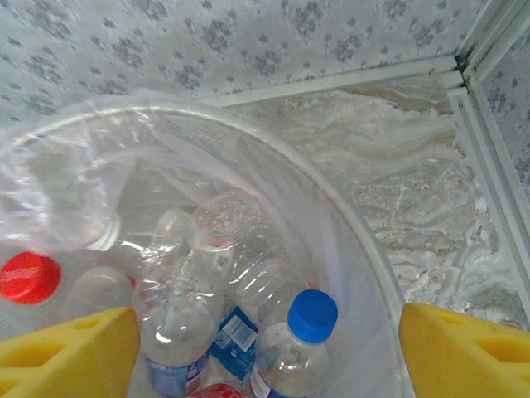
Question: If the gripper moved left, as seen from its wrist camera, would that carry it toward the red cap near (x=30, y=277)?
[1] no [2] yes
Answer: [2]

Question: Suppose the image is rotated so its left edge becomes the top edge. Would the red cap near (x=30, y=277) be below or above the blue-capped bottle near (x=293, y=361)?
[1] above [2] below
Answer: [1]

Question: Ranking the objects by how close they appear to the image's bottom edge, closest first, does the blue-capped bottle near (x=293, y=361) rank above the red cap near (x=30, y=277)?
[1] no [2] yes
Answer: [2]

